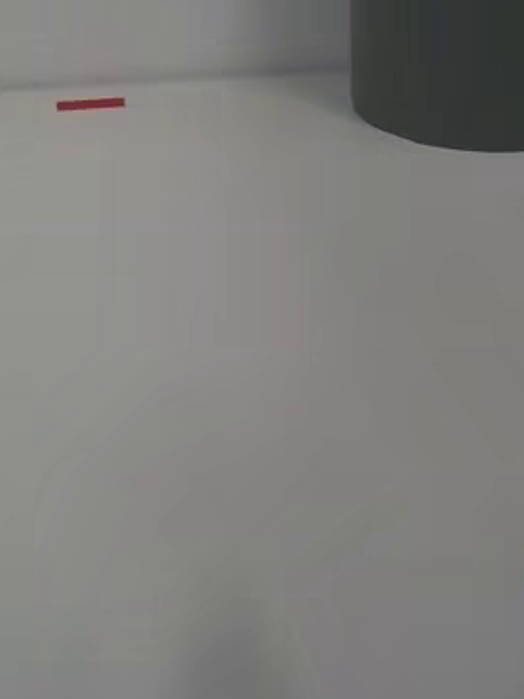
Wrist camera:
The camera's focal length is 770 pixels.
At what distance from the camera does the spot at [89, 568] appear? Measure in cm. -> Around 21.6 cm.
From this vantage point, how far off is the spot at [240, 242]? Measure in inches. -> Maybe 14.7 in.
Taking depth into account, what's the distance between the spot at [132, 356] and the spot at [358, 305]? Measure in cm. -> It comes to 10.0 cm.
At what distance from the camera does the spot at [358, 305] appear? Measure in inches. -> Somewhere near 13.0 in.
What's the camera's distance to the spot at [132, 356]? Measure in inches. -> Depth: 11.7 in.
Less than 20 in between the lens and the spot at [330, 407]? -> yes
